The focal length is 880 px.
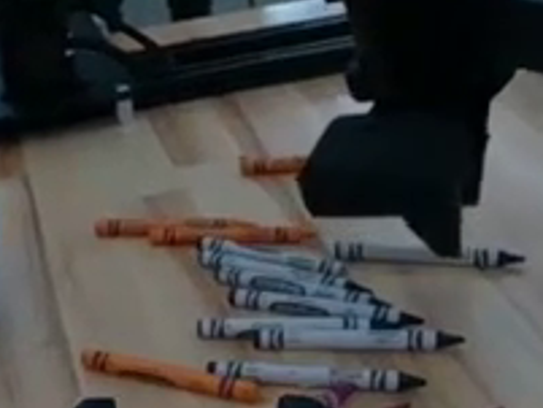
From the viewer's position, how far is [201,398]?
378mm

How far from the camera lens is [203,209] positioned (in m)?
0.52

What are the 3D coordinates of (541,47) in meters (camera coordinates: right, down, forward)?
(0.105, -0.062, 0.383)

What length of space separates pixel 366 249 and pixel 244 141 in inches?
6.30

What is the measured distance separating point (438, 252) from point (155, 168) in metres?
0.20

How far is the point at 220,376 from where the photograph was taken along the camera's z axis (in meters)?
0.38

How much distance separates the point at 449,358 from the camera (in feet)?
1.32

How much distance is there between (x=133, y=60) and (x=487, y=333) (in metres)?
0.38

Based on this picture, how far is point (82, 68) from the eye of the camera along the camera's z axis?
0.65 metres

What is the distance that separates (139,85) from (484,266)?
11.87 inches

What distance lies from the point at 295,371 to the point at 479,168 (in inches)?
4.46

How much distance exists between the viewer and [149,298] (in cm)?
44.5

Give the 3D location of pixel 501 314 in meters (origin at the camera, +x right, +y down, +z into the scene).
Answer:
(0.104, 0.052, 0.430)

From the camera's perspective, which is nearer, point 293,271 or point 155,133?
point 293,271

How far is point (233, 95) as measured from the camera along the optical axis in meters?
0.67

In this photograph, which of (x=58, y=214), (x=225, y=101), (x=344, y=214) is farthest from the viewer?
(x=225, y=101)

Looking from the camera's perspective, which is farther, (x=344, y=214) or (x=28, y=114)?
(x=28, y=114)

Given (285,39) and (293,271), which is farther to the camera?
(285,39)

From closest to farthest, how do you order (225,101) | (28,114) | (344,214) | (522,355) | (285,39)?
(344,214) → (522,355) → (28,114) → (225,101) → (285,39)

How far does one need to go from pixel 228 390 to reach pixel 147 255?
0.419ft

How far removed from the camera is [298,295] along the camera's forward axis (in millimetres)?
438

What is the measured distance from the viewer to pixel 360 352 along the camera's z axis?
40.7cm

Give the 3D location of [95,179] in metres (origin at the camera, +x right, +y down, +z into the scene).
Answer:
(-0.114, -0.016, 0.562)
